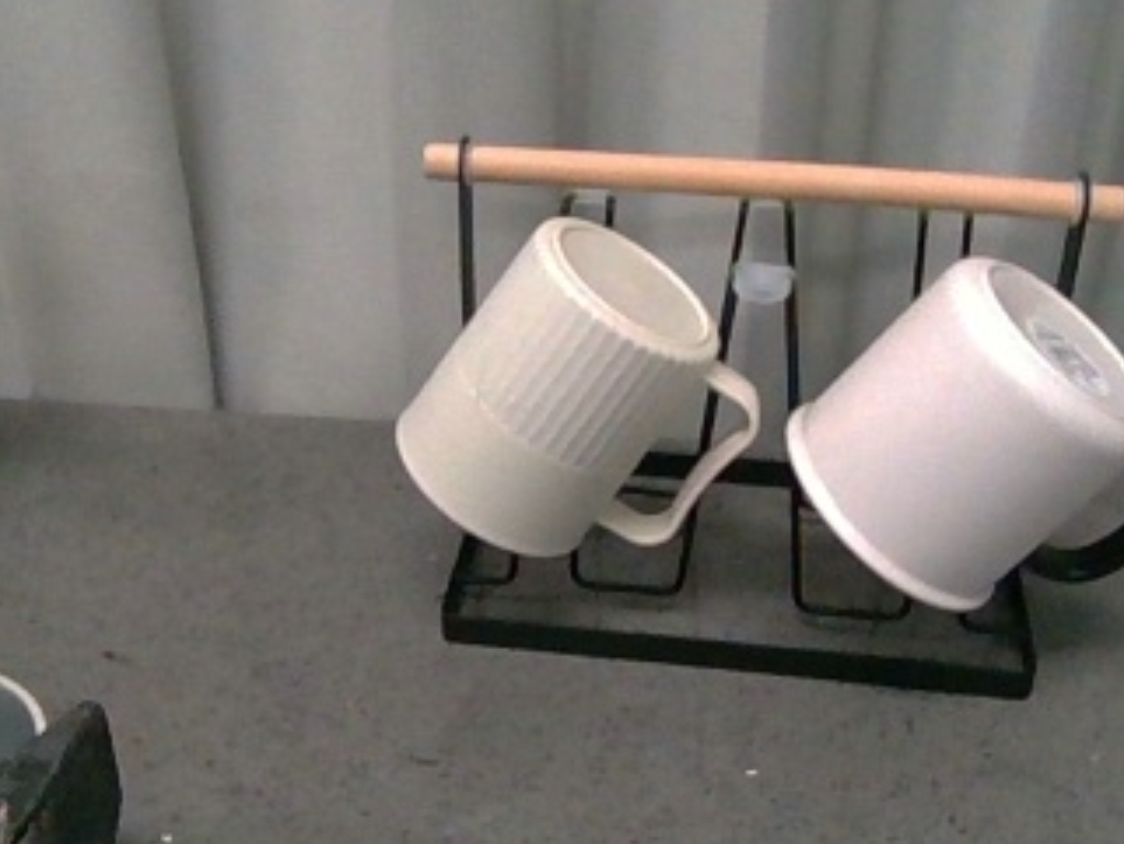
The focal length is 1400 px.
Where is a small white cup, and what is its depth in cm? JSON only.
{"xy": [590, 348], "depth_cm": 45.5}
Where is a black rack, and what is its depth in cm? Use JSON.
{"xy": [751, 593], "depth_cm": 56.7}
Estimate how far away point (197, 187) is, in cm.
66.0
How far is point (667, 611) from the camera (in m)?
0.558
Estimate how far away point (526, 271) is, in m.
0.470
